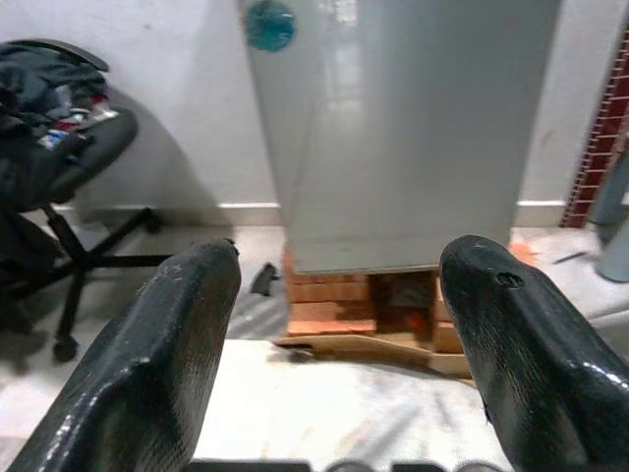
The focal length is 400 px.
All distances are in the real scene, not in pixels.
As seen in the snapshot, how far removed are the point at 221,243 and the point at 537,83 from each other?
0.635 m

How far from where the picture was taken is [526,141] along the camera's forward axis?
0.635 m

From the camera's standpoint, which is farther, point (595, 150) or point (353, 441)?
point (595, 150)

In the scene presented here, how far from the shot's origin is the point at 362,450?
2.447 feet

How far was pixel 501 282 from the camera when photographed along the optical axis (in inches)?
2.93

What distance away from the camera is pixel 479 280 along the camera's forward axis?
0.081 meters

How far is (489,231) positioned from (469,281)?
72.7 cm

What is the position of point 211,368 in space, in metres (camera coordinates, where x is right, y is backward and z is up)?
(-0.021, -0.081, -0.027)

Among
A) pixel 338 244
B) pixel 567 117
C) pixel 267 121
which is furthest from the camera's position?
pixel 567 117

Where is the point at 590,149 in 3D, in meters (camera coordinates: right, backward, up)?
(0.684, -0.993, 0.211)

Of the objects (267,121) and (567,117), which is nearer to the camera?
(267,121)

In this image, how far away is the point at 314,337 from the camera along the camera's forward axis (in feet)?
2.894

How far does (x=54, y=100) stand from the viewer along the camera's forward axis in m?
0.937

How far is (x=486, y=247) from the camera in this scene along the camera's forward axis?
0.092 m

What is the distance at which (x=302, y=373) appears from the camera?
890 millimetres

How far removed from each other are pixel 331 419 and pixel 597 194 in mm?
891

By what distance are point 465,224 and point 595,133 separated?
0.513m

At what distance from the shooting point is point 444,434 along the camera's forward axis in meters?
0.752

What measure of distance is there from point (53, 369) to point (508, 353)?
46.26 inches

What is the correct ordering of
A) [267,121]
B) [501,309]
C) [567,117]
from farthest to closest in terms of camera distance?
[567,117] → [267,121] → [501,309]

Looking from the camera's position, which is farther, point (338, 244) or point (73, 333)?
point (73, 333)

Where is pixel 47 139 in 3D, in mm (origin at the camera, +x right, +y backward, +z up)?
(-581, -862, 206)

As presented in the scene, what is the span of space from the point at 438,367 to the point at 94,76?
1078mm
